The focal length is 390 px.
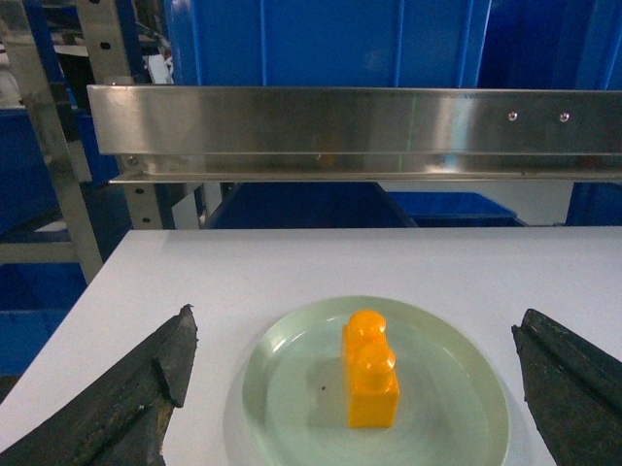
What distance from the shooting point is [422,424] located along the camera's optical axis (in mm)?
267

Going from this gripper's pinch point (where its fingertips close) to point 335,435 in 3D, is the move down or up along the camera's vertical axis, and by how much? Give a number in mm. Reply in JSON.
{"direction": "down", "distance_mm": 104}

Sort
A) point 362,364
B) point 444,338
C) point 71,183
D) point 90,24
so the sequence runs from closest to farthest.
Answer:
point 362,364 → point 444,338 → point 90,24 → point 71,183

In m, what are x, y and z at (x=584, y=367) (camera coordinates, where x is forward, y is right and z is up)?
(0.078, 0.053, -0.025)

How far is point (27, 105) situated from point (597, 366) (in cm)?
63.3

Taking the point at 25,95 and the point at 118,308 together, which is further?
the point at 25,95

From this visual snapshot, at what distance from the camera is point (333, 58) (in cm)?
40.0

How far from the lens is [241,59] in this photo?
397 millimetres

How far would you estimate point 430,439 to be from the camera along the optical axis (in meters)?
0.258

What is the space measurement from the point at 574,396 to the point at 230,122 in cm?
39.2

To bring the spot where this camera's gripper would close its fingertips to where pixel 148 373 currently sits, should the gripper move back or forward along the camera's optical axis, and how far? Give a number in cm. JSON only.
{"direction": "back", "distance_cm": 2.2}

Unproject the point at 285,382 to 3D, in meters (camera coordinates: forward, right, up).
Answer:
(0.292, -0.026, -0.104)

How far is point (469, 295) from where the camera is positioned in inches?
15.69

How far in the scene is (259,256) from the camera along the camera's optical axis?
449 mm

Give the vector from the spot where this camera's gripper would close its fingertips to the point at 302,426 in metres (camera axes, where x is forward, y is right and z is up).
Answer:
(0.163, -0.021, -0.101)

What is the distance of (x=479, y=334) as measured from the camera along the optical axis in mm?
348

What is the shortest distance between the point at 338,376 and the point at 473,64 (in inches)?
13.52

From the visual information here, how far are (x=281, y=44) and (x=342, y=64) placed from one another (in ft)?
0.212

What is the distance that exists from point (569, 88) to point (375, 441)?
42.3cm

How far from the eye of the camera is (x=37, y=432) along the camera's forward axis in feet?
0.212

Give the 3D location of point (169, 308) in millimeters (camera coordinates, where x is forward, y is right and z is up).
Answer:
(373, -143, -62)

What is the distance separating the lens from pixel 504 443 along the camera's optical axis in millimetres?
238

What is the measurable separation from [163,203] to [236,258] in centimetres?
22.7

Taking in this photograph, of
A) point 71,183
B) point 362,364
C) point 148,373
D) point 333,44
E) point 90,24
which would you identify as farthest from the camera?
point 71,183

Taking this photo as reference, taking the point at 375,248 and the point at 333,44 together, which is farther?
the point at 375,248

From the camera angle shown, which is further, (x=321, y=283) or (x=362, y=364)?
(x=321, y=283)

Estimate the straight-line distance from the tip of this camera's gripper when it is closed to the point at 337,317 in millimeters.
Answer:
253
